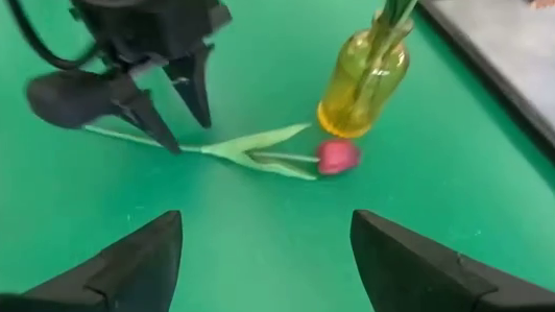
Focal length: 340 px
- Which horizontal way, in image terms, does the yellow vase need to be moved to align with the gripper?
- Left.
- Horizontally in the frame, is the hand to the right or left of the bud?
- Left.
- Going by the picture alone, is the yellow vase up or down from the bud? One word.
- Up.
